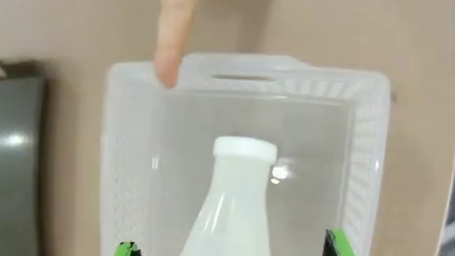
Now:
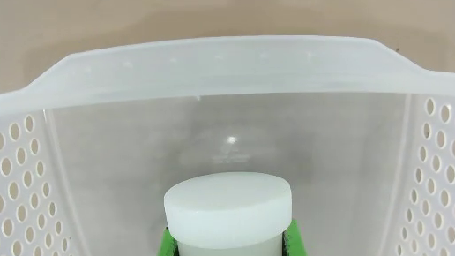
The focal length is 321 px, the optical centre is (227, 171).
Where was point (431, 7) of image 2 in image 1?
[366, 65]
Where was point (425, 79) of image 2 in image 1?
[309, 70]
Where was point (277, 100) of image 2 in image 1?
[277, 109]
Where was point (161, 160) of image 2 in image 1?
[216, 133]
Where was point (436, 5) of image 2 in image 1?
[369, 64]
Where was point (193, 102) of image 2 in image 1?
[237, 105]
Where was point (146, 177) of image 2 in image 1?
[206, 141]
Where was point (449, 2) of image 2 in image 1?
[379, 61]
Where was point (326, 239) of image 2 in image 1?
[302, 198]
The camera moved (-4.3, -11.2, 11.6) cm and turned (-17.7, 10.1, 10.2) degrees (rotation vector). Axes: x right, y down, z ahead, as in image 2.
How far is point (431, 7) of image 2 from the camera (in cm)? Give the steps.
Same point in image 1: (366, 65)
Lens distortion: too large to triangulate
Depth by eye ≈ 11.9 cm
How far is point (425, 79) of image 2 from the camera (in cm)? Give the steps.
Same point in image 1: (309, 70)
Lens distortion: too large to triangulate
Depth by eye ≈ 6.2 cm
